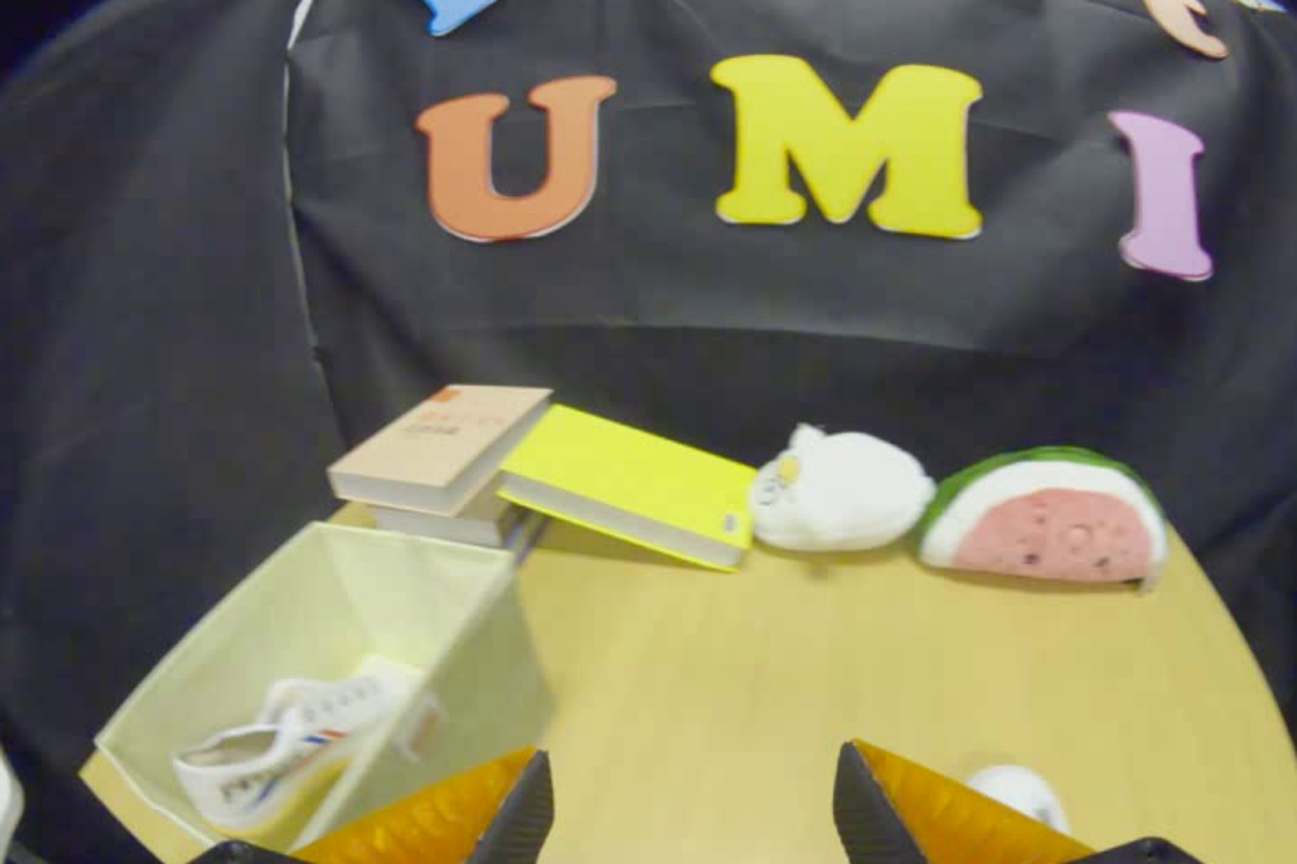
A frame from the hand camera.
**Would moving the white plush toy a bit to the left, as the camera sees it, bring it sideways closer to the yellow book?**
Yes.

**In a horizontally flipped copy of this image, which side of the white plush toy would the yellow book be on, left or right?**
Right.

**Would taping a card over the right half of the image leave the watermelon-slice cushion at 1045,519 mostly uncovered?**
No.

